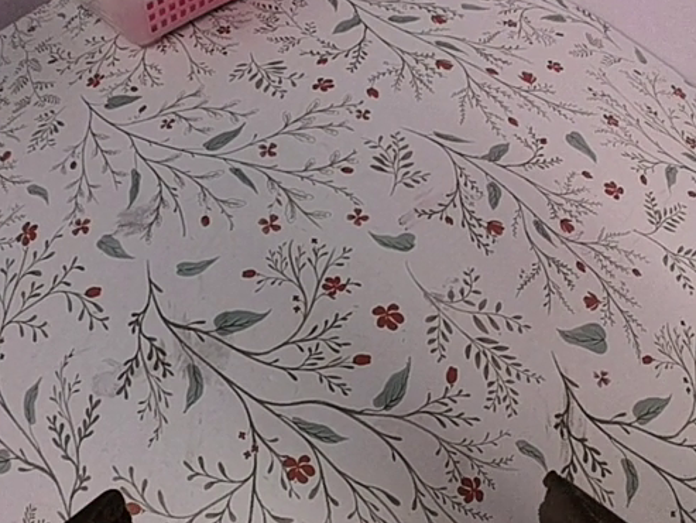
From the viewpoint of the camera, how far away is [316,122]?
0.339 metres

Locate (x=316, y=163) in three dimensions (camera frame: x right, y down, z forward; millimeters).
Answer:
(-21, -66, 320)

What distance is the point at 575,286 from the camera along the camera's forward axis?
0.914ft

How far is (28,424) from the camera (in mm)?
225

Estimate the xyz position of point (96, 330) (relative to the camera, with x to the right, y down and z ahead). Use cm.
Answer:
(-14.9, 4.0, 25.7)

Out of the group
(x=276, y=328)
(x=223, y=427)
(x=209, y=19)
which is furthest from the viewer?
(x=209, y=19)

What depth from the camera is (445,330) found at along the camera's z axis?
0.263 meters

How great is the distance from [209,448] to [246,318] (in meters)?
0.075

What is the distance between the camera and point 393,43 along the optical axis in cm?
39.1

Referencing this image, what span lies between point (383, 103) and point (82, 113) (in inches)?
9.76

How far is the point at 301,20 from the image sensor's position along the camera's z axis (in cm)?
40.8

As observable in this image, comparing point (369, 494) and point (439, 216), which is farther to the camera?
point (439, 216)

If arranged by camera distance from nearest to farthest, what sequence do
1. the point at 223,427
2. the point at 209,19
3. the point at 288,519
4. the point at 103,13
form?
the point at 288,519 < the point at 223,427 < the point at 103,13 < the point at 209,19

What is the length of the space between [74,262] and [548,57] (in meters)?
0.427

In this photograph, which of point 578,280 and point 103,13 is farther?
point 103,13

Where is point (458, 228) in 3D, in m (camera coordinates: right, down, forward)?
(0.069, -0.021, 0.296)

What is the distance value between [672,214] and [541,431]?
0.679 ft

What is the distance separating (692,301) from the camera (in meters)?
0.275

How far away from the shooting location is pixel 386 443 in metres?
0.232

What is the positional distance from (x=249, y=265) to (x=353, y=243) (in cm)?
6.4

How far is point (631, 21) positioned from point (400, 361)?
45.0cm

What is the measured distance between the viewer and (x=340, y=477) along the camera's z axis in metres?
0.223

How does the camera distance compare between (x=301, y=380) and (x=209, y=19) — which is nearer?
(x=301, y=380)
